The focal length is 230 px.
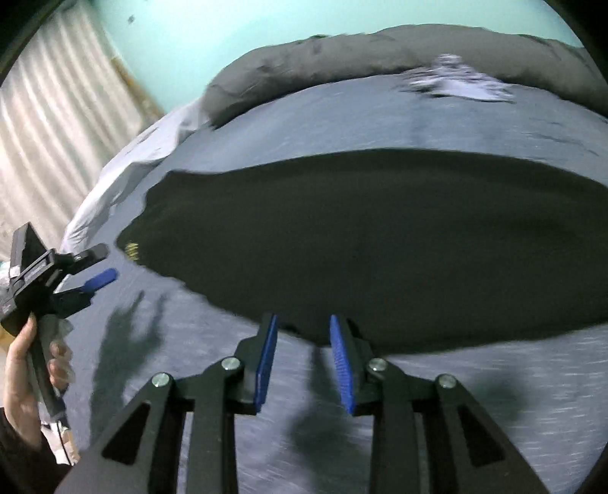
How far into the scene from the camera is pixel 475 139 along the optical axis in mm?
214

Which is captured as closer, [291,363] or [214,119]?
[291,363]

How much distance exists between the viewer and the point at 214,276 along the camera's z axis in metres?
0.22

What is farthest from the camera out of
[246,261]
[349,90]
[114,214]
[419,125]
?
[114,214]

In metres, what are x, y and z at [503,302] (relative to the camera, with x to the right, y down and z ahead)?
(0.121, 0.024, 0.104)

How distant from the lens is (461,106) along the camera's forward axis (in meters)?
0.28

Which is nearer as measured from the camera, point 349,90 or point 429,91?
point 429,91

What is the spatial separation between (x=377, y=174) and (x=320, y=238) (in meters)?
0.08

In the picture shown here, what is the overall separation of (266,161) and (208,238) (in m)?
0.18

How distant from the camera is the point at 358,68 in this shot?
0.48 meters

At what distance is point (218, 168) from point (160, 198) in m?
0.13

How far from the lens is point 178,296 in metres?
0.24

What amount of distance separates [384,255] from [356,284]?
2.9 centimetres

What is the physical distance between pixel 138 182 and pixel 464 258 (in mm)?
1100

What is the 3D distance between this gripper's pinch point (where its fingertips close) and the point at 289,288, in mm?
53

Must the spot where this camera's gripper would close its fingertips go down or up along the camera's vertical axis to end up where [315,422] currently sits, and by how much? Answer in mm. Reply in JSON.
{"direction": "down", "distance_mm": 64}

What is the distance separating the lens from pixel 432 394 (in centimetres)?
6.3

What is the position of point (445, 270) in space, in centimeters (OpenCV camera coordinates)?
(9.1, 0.5, 13.2)

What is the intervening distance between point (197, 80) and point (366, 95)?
1.23 m

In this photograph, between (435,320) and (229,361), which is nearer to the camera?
(229,361)

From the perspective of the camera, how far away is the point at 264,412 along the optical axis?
0.14 m

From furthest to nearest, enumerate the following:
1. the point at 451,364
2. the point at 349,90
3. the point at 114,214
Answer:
the point at 114,214 → the point at 349,90 → the point at 451,364

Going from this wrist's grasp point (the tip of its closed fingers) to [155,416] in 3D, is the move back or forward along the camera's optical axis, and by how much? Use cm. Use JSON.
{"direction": "back", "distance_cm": 8.1}

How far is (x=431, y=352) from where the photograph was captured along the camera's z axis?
0.391 feet

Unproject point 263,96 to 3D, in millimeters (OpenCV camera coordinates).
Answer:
(-147, -583, 660)

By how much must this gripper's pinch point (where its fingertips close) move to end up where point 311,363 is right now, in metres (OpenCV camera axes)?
(0.003, 0.031, 0.021)

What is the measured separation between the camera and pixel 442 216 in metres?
0.15
